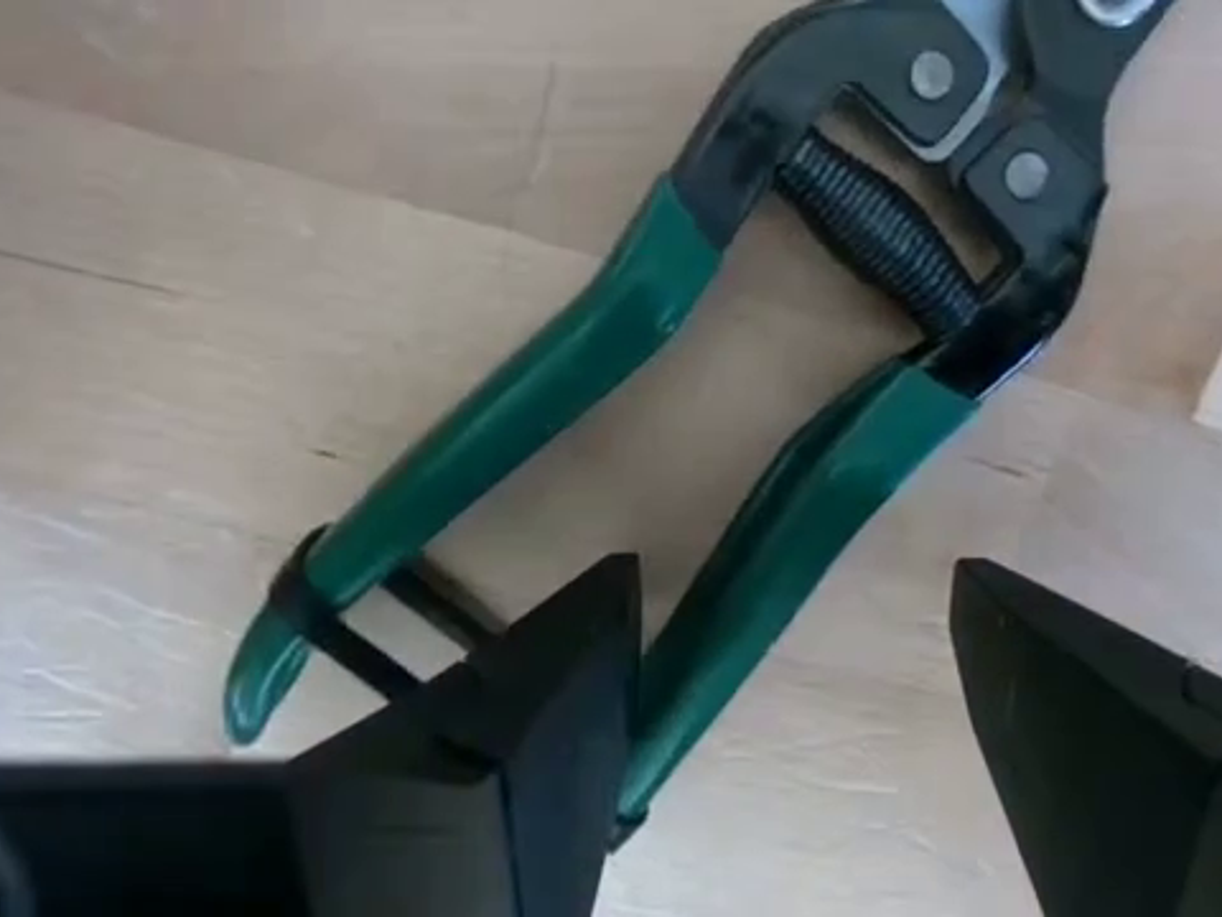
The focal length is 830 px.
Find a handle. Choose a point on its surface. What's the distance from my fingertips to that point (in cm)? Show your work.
Where the fingertips would meet: pixel (808, 595), depth ≈ 10.9 cm
Handle: pixel (849, 457), depth ≈ 10.0 cm
Ahead = object depth - fingertip depth = 10.0 - 10.9 = -0.9 cm
Right of the fingertips ≈ 0.4 cm
Down from the fingertips ≈ -1.8 cm
Total distance = √(ahead² + right² + down²) = √((-0.9)² + 0.4² + (-1.8)²) = 2.1 cm
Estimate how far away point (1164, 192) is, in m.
0.10
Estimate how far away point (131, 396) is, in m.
0.10
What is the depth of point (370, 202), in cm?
9.8
